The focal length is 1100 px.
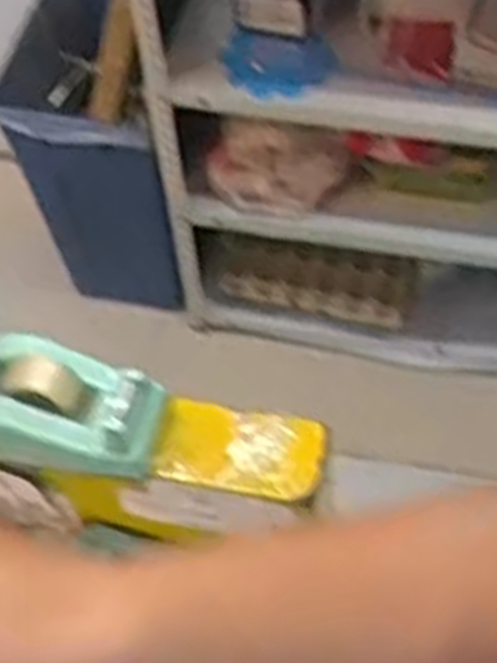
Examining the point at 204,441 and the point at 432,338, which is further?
the point at 432,338

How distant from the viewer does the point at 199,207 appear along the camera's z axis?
4.939 feet

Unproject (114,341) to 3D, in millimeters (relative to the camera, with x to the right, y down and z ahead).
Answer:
(-254, 17, 2120)

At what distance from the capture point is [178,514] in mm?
622

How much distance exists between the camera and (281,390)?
185.1 cm

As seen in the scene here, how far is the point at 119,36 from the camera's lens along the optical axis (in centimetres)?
124.4

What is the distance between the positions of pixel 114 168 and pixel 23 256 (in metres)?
0.57

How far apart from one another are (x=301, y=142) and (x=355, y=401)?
53.0 cm

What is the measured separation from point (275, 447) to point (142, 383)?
0.08 metres

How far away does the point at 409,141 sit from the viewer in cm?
137.9

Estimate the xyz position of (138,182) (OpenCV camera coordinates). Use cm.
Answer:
(-14.7, -20.0, 147.2)

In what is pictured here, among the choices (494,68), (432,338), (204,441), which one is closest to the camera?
(204,441)

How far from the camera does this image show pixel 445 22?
3.992 ft

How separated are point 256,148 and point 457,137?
25.8 centimetres

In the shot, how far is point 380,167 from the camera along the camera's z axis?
1.45 meters

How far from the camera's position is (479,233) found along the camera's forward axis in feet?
4.92

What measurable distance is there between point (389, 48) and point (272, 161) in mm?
238

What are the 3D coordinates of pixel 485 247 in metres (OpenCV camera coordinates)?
(0.328, -0.117, 1.514)

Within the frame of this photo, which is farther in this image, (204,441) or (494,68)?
(494,68)

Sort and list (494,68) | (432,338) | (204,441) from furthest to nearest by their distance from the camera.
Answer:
(432,338), (494,68), (204,441)

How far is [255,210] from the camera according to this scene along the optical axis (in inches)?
59.19

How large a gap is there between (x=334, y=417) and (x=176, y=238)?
0.44 m
